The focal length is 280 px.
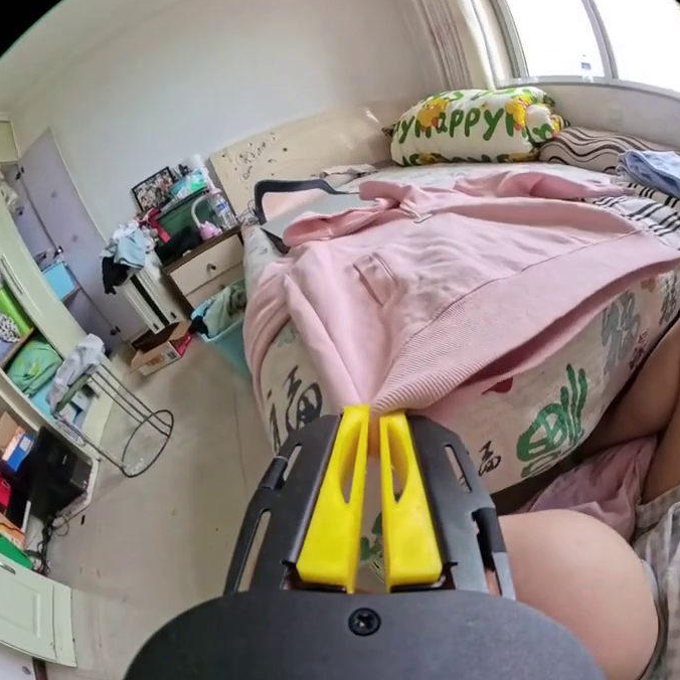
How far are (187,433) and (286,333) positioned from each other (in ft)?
3.64

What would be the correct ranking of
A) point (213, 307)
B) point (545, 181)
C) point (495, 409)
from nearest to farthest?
point (495, 409), point (545, 181), point (213, 307)

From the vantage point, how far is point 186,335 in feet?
6.26

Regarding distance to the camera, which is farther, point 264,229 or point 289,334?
point 264,229

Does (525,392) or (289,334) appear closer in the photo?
(525,392)

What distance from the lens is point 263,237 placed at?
128.3cm

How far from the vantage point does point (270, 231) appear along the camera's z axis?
4.193ft

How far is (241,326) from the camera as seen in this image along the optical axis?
3.784 ft

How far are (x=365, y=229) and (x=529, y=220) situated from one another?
0.37 m

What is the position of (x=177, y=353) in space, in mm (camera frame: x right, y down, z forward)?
(-1153, 52, 1840)

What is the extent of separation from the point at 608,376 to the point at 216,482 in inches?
46.62

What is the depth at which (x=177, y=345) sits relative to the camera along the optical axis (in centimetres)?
185.9

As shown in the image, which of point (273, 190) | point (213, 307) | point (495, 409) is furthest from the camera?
point (273, 190)

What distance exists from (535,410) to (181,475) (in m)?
1.28

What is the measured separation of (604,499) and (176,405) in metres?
1.81

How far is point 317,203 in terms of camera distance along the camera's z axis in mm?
1527

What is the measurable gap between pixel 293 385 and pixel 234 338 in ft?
2.98

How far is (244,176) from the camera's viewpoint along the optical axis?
213.0 centimetres

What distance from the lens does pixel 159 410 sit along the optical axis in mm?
1478

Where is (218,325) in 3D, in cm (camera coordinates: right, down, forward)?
(-53.3, -7.9, 119.9)

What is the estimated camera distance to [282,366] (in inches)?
14.99

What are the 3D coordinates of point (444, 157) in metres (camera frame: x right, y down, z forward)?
(0.664, -1.300, 1.686)
